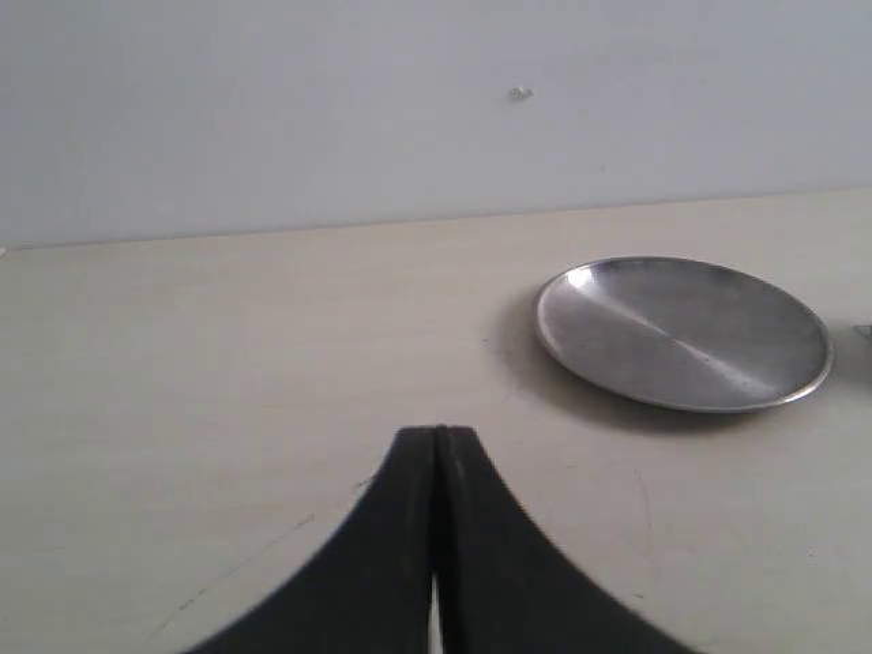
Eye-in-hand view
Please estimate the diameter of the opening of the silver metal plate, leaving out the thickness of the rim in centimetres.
~18.6 centimeters.
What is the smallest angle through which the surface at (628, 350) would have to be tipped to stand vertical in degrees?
~89°.
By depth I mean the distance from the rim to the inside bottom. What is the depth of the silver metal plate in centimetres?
~1.5 centimeters.
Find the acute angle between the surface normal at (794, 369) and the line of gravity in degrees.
~19°.
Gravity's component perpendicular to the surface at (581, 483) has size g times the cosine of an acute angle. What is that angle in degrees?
~0°.
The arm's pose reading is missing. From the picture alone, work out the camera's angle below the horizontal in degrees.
~33°.
